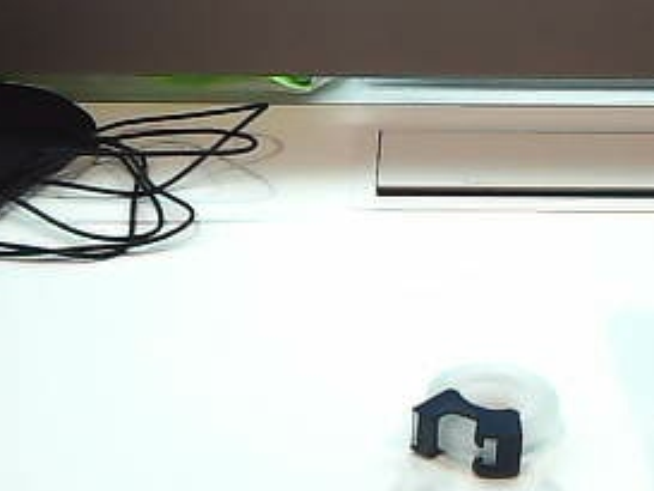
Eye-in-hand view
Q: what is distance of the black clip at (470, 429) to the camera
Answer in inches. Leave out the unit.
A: 15.0
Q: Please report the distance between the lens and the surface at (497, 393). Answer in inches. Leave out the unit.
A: 15.9
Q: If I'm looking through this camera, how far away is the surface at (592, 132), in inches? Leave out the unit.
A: 25.4
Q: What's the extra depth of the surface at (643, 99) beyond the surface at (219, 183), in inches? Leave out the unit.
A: 3.7
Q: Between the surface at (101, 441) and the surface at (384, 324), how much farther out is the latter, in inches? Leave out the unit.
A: 2.4
